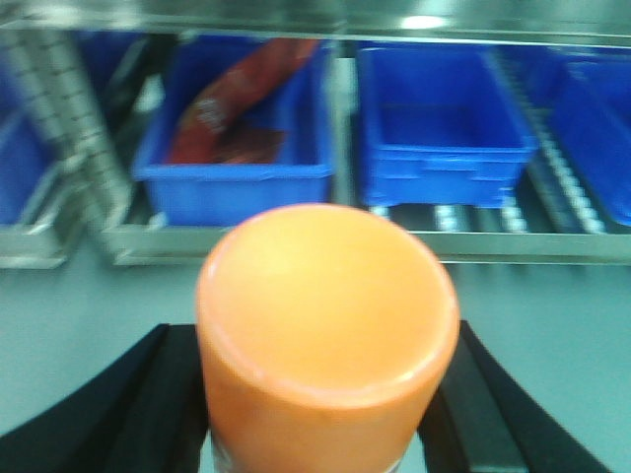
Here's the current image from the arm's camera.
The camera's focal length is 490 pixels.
camera proximity pixel (x=119, y=305) vs pixel (x=270, y=235): pixel (x=270, y=235)
pixel (x=157, y=290) camera distance: 115 centimetres
farther of pixel (x=189, y=144) and pixel (x=433, y=353): pixel (x=189, y=144)
pixel (x=582, y=127) → pixel (x=270, y=235) length: 143 centimetres
